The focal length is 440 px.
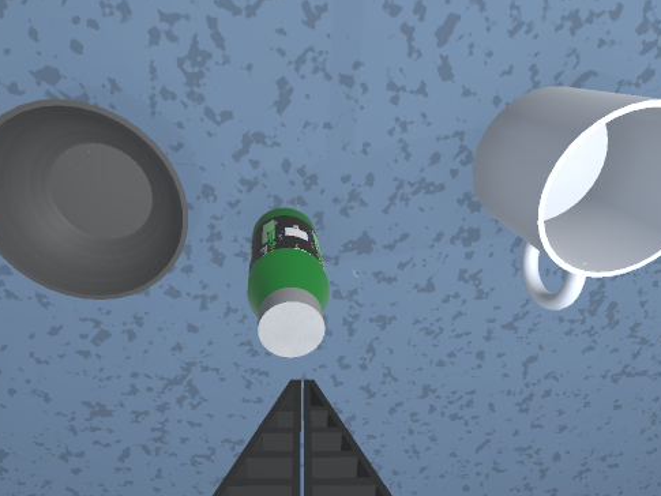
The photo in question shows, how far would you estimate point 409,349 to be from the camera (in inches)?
13.62

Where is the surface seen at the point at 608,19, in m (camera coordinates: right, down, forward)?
(0.156, -0.127, 0.269)

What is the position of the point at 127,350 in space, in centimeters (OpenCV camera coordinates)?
(-15.0, 7.6, 31.5)

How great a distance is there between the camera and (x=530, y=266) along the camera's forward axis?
29.7 centimetres

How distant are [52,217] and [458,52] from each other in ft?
0.847

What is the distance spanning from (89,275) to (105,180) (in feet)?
0.193

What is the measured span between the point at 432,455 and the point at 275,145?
309 mm

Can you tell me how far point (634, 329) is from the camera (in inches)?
14.36

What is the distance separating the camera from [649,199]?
26.2 centimetres

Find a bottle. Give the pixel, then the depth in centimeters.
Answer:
(288,282), 20.6 centimeters

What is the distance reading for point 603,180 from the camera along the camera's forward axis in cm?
29.8

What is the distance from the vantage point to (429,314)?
0.335 metres

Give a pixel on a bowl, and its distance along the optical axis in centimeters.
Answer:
(78,199), 26.5 centimeters

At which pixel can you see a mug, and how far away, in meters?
[598,186], 0.299 meters

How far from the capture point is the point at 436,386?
365 mm

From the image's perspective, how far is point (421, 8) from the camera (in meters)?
0.254
